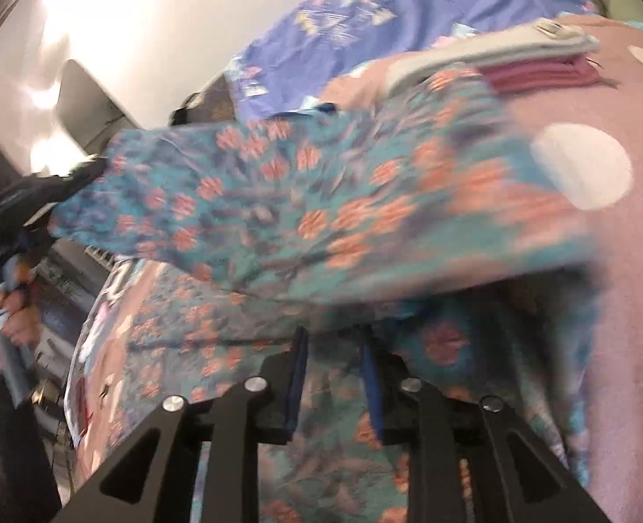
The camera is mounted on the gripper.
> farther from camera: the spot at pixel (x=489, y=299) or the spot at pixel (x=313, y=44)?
The spot at pixel (x=313, y=44)
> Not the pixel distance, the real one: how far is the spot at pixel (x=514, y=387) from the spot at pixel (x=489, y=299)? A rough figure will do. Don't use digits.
Three centimetres
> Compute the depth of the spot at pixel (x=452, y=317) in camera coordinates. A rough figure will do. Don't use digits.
Nine centimetres
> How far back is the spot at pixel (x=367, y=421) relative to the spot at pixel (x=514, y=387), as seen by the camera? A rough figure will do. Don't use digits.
Three centimetres
